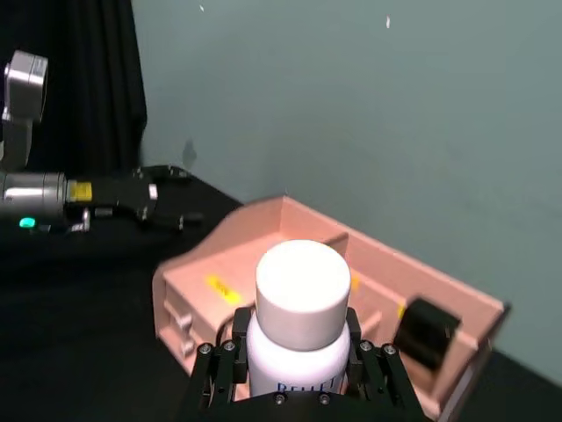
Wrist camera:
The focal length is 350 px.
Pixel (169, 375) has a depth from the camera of 0.348 m.
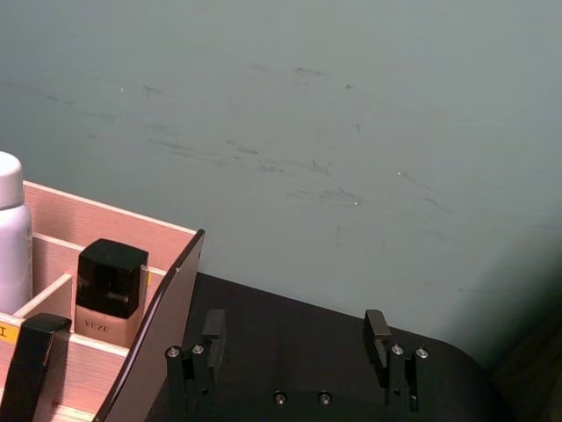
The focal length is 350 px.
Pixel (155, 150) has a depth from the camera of 0.437 m.
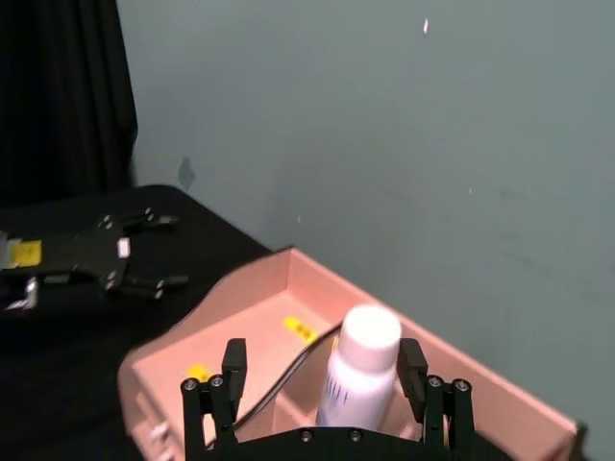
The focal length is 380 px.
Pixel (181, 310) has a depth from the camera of 0.496 m.
